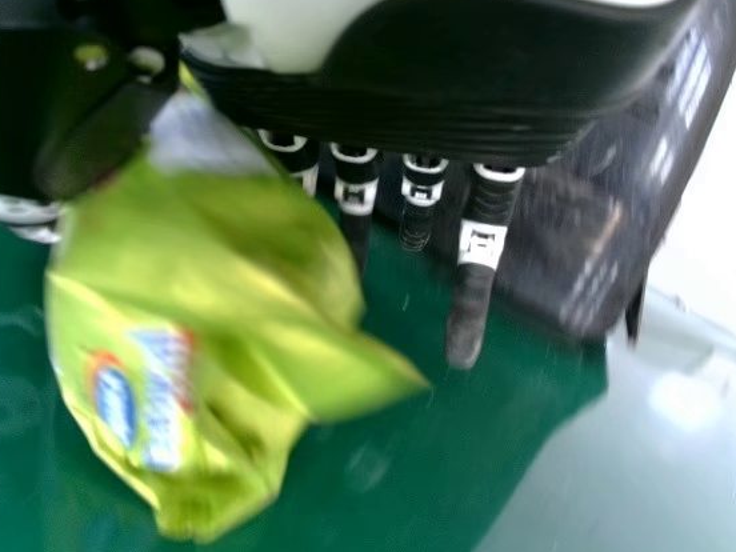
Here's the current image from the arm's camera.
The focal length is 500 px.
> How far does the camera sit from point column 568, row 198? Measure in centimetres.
19.8 cm.
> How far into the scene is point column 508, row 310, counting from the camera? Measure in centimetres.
22.1 cm.
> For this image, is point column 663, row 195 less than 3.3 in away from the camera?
No.
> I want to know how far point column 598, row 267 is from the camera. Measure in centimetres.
19.9 cm.
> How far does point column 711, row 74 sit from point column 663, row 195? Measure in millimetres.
55 mm.
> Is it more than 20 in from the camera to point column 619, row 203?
No.
